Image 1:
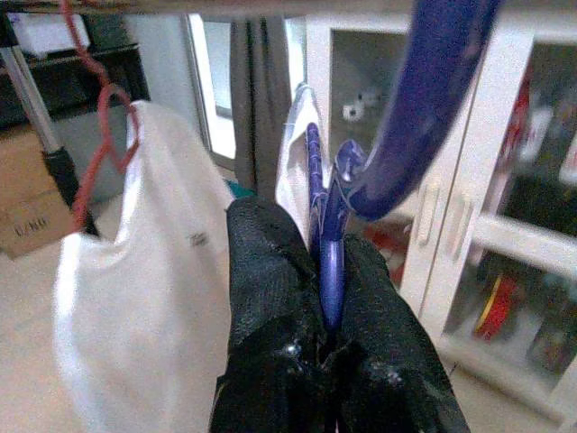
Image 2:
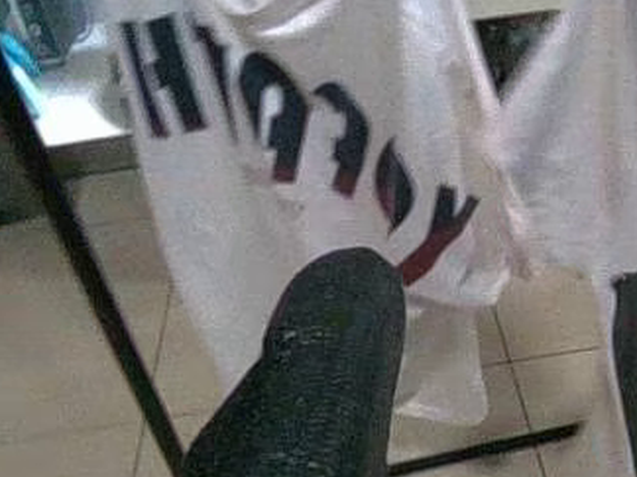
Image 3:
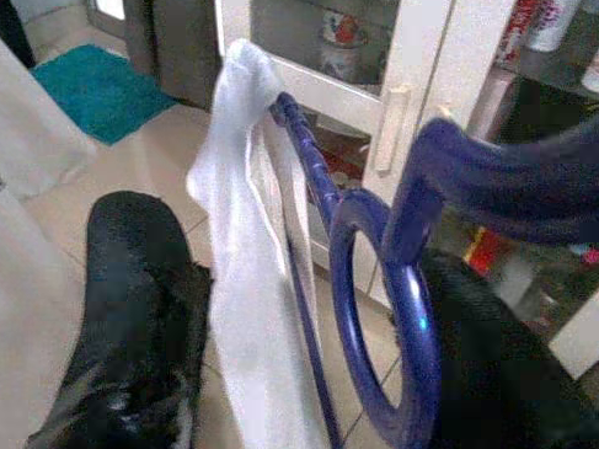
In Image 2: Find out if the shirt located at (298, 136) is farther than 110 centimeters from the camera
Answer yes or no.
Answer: No.
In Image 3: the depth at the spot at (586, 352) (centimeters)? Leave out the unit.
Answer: 78.0
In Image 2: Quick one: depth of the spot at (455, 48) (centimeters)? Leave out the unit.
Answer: 47.9
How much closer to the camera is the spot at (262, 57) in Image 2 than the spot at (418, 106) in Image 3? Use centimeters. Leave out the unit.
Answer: 9.2
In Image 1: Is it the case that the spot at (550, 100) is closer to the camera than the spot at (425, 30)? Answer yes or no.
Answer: No.
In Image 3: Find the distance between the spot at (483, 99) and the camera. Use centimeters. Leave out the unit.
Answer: 63.0
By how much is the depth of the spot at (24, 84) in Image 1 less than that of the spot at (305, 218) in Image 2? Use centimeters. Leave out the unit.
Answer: 24.2
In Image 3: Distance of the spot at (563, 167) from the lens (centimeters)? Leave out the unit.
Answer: 8.0
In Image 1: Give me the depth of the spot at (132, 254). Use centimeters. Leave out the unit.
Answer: 30.1
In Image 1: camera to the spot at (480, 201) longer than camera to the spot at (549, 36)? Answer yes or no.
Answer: Yes.
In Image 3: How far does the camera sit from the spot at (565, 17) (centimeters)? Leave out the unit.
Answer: 58.4
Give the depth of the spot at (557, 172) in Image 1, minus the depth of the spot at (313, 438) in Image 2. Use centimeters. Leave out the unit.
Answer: 55.4
